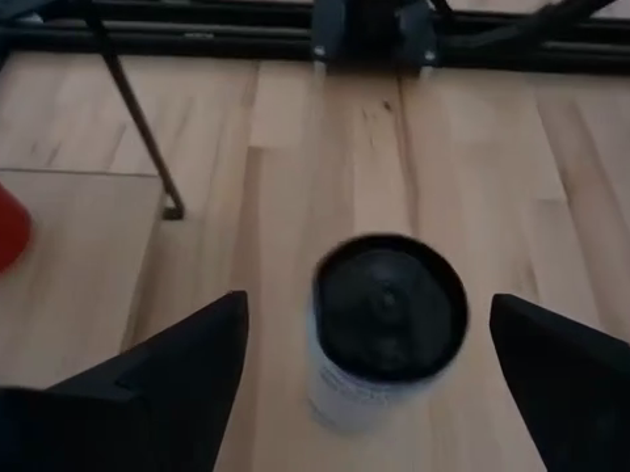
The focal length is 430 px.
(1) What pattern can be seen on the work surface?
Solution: It has strips of lighter and darker wood grain joined side by side.
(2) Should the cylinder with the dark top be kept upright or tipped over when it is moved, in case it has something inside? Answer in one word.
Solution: Upright
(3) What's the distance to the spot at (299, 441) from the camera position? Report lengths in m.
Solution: 0.261
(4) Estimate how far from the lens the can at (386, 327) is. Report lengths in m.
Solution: 0.139
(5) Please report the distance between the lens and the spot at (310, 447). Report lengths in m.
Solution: 0.260
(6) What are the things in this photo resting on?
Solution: A wooden tabletop
